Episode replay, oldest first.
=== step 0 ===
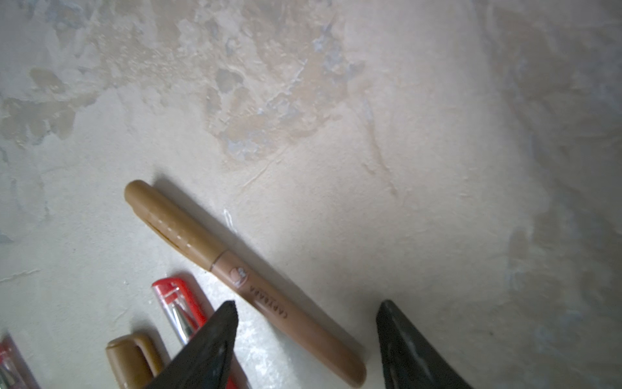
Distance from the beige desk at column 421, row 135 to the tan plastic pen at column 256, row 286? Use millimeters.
approx 98 mm
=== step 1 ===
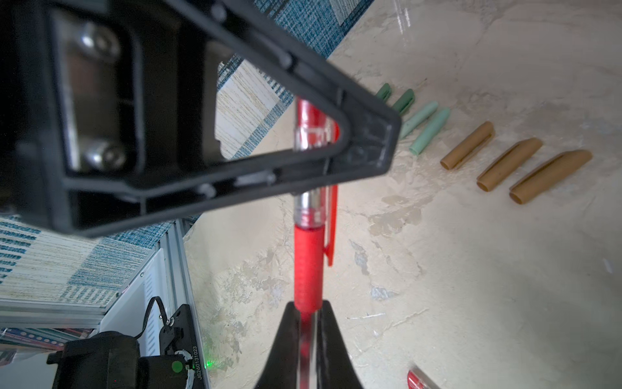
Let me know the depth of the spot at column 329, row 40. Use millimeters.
Looks like 515 mm.
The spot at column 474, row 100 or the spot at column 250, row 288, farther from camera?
That's the spot at column 250, row 288.
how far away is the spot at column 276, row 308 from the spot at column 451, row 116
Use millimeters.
Best guess: 309 mm.
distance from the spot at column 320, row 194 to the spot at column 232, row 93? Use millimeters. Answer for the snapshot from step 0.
That's roughly 67 mm.
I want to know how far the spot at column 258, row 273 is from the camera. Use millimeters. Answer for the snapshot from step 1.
I'd estimate 324 mm.
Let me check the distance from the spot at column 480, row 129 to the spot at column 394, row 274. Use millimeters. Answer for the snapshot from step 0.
Close to 69 mm.
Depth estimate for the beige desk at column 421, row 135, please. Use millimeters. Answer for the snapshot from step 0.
It's roughly 97 mm from the lens.
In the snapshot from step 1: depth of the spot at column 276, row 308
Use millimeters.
Approximately 284 mm.
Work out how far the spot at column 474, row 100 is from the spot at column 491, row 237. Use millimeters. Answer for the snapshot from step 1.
Roughly 151 mm.
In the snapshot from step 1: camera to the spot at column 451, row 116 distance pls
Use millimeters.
I'd estimate 260 mm.
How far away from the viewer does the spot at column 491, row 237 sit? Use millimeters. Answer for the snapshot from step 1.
Roughly 193 mm.
